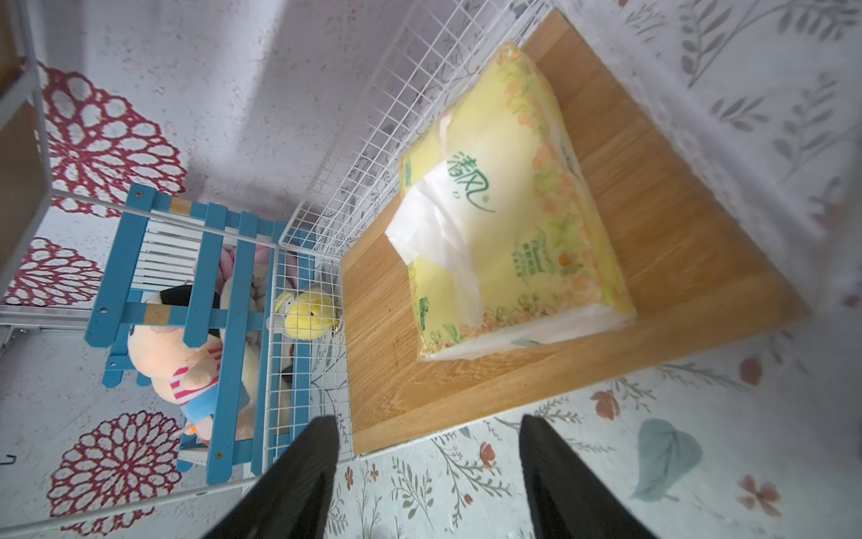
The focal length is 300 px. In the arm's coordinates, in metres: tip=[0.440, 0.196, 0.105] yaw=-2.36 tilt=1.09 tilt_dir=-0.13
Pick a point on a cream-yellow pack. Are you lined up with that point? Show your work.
Cream-yellow pack: at (498, 236)
Where the gripper would land, going straight down: (570, 412)
Error right in the image ≈ 0.011 m (measured in the arm's xy plane; from this camera angle, the point appears left of the landing spot)
Error up in the image ≈ 0.068 m
Image right, in the arm's axes = (cos(yaw), sin(yaw)) = (cos(-2.36), sin(-2.36)) = (-0.710, -0.704)
Image up, in the arm's axes = (-sin(yaw), cos(yaw)) = (0.704, -0.710)
Move = error right × image right + error up × image up = 0.011 × (-0.710, -0.704) + 0.068 × (0.704, -0.710) = (0.040, -0.056) m
Goal = tip + move = (0.440, 0.196) + (0.040, -0.056) = (0.480, 0.140) m
Distance to move = √(0.040² + (-0.056)²) = 0.069 m
Lined up (within 0.02 m)? 0.069 ≥ 0.02, so no
